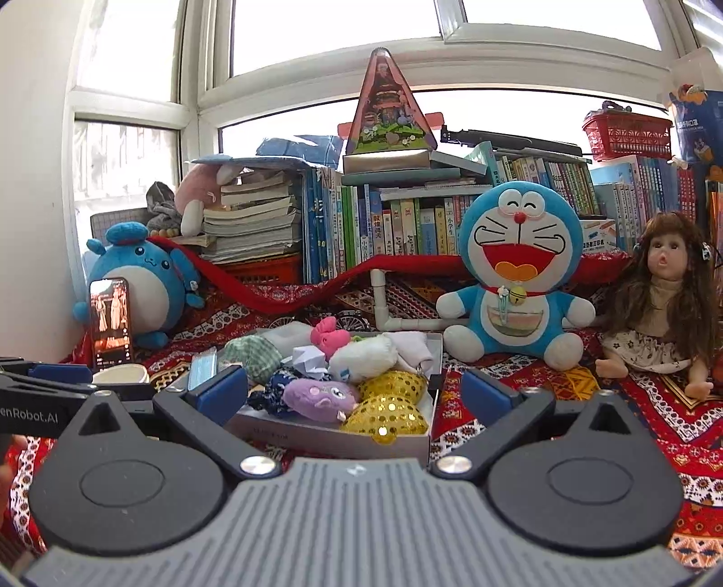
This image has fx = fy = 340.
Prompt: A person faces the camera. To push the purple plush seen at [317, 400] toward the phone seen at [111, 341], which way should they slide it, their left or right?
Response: right

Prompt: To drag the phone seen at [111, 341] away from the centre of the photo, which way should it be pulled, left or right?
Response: left

